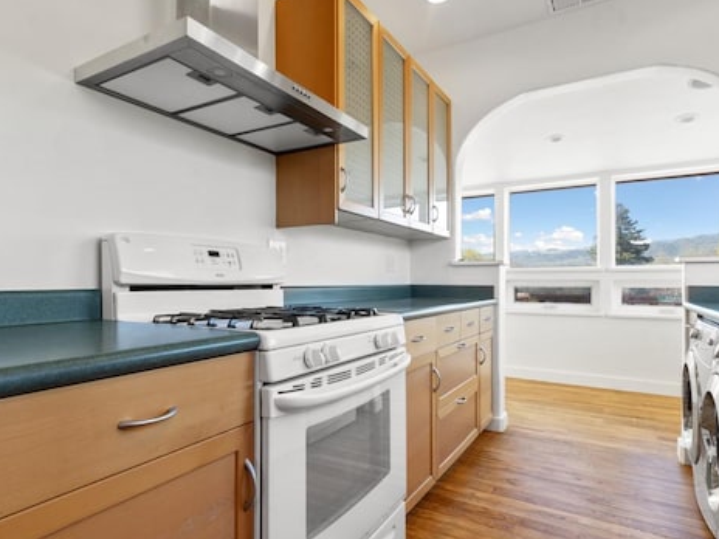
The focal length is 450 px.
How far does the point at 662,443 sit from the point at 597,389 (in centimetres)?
147

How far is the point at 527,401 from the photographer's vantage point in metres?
3.81

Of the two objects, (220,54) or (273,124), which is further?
(273,124)

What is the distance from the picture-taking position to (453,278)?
10.5ft

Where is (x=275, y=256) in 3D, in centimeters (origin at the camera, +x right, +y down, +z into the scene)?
(-37, -6, 192)

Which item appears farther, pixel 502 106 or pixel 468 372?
pixel 502 106

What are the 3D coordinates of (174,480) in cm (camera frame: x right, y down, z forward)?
(-36, 41, 85)

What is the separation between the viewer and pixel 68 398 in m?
0.68

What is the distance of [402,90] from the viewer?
2.50 m

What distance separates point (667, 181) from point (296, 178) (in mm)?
4226

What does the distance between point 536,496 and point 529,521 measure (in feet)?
0.84

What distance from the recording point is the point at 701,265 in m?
2.51

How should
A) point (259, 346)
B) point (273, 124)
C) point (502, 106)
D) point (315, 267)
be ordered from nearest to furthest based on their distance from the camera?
point (259, 346) → point (273, 124) → point (315, 267) → point (502, 106)

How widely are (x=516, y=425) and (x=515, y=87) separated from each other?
232cm

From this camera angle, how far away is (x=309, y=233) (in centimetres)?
228

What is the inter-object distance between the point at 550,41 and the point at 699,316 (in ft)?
6.27

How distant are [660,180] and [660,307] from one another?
1.29 meters

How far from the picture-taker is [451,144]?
3.20m

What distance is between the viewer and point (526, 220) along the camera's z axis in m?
5.07

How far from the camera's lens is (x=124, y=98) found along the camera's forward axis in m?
1.41

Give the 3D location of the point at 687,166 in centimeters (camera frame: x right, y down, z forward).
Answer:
(315, -99, 444)

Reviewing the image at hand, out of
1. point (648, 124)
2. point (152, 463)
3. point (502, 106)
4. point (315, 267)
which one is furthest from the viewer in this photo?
point (648, 124)

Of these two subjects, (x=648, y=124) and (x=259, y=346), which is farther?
(x=648, y=124)
